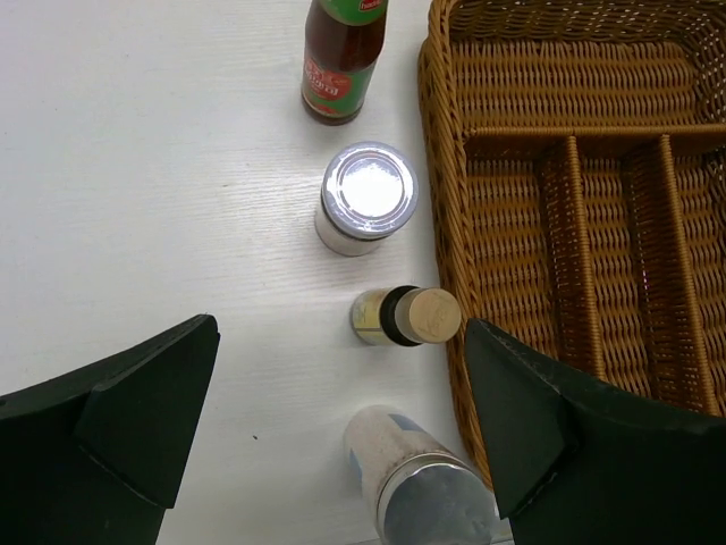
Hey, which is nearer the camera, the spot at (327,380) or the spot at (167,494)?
the spot at (167,494)
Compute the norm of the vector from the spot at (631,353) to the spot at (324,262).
0.280 m
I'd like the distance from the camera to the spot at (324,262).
0.367 m
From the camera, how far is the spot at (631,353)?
0.389 m
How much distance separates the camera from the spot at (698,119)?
0.421 m
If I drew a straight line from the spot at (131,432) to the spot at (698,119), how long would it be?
0.530 m
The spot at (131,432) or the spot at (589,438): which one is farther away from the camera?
the spot at (131,432)
